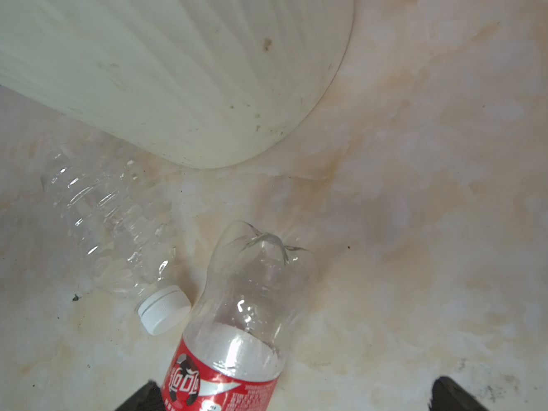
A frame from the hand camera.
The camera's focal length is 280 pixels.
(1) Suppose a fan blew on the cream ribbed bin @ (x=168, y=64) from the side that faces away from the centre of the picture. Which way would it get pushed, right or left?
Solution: right
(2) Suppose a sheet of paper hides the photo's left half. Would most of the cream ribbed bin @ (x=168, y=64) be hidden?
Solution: yes
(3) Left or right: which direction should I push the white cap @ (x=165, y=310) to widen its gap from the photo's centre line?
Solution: left
